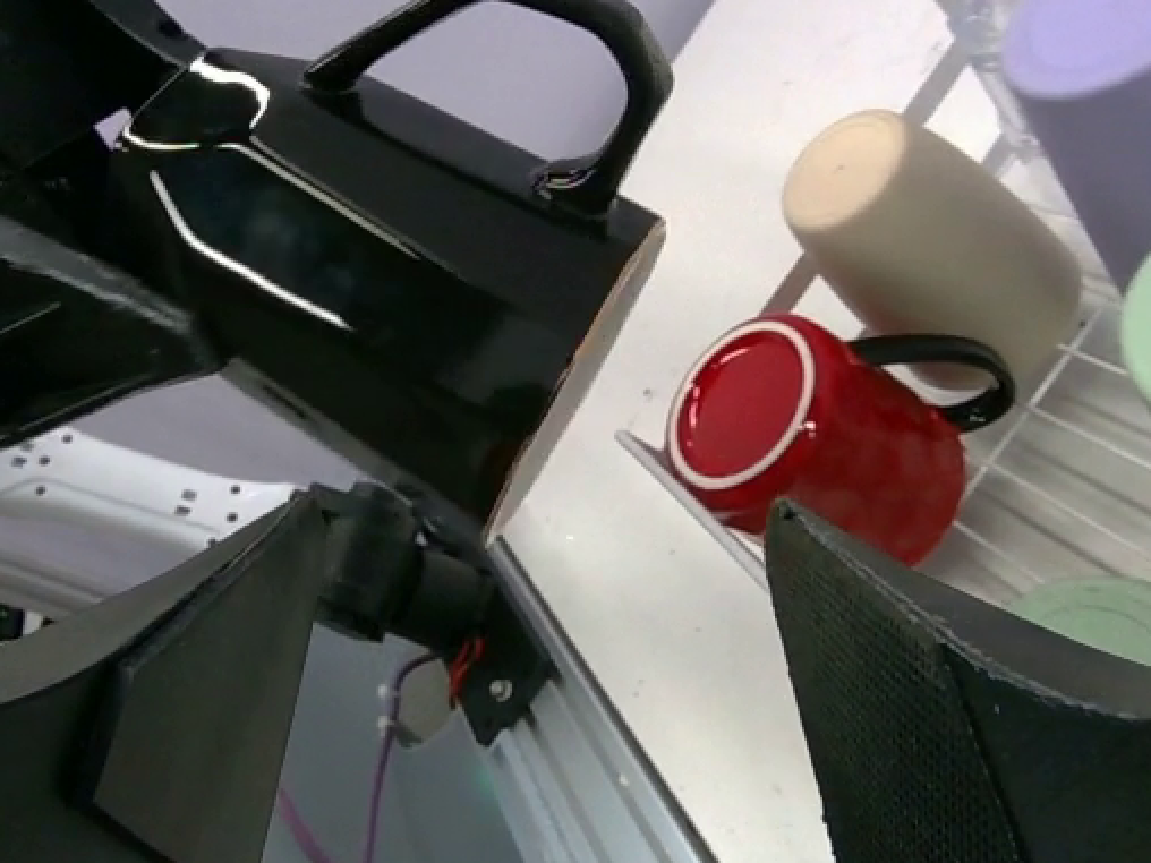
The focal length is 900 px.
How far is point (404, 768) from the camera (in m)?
0.61
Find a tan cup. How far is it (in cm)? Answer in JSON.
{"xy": [927, 245], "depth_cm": 30.2}
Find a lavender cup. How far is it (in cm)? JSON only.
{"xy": [1143, 55], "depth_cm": 20.9}
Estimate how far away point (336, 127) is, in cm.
17.1
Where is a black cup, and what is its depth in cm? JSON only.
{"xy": [374, 282], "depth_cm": 15.9}
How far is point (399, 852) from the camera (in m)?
0.57
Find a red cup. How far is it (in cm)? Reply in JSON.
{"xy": [825, 436], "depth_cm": 29.5}
